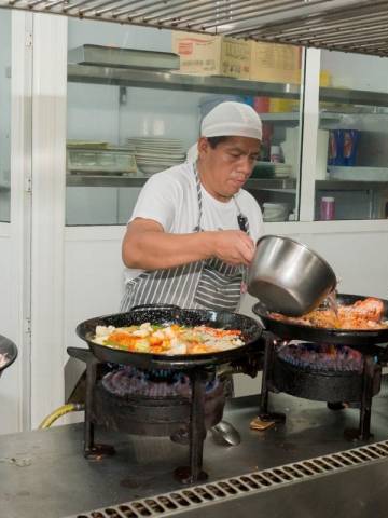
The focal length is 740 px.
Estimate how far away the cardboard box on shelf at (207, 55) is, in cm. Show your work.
Edges: (172, 51), (250, 58)
Physical size ≈ 38.2 cm
Size in the image = √((250 - 172)² + (58 - 51)²) = 78 px
Distance = focal length · physical size / size in the image = 740 · 38.2 / 78 = 362.4 cm
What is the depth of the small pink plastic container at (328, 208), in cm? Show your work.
Edges: (327, 196), (327, 221)
Physical size ≈ 13.2 cm
Size in the image = 221 - 196 = 25 px
Distance = focal length · physical size / size in the image = 740 · 13.2 / 25 = 390.7 cm
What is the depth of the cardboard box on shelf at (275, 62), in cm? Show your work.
Edges: (250, 62), (301, 62)
Physical size ≈ 26.2 cm
Size in the image = 301 - 250 = 51 px
Distance = focal length · physical size / size in the image = 740 · 26.2 / 51 = 380.2 cm
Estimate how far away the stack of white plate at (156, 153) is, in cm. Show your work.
Edges: (134, 156), (186, 156)
Physical size ≈ 25.3 cm
Size in the image = 186 - 134 = 52 px
Distance = focal length · physical size / size in the image = 740 · 25.3 / 52 = 360.0 cm
